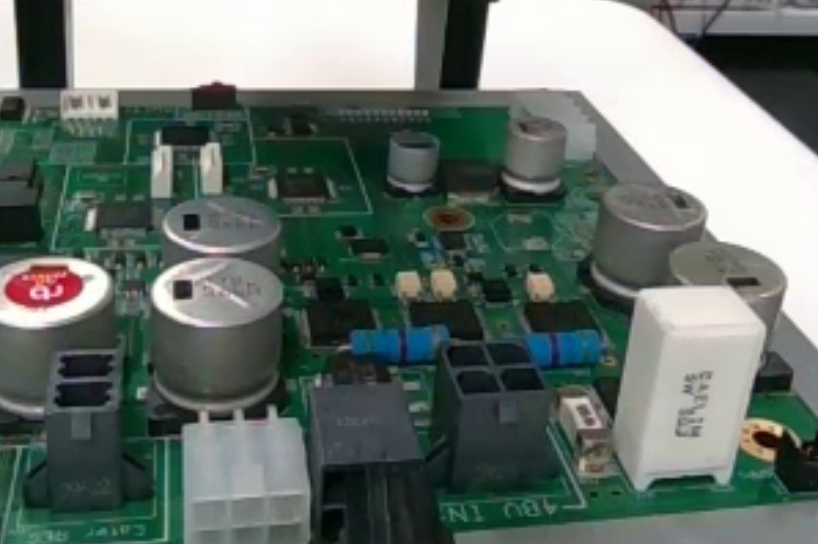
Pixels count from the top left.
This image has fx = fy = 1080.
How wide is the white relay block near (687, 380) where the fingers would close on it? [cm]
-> 1.6 cm
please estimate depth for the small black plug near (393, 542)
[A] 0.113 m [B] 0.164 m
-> [A] 0.113 m
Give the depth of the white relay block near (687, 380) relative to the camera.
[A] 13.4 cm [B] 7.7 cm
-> [A] 13.4 cm
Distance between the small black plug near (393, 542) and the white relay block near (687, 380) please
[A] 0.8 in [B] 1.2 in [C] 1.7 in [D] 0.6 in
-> [C] 1.7 in
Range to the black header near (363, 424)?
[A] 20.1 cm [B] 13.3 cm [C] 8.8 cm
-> [B] 13.3 cm
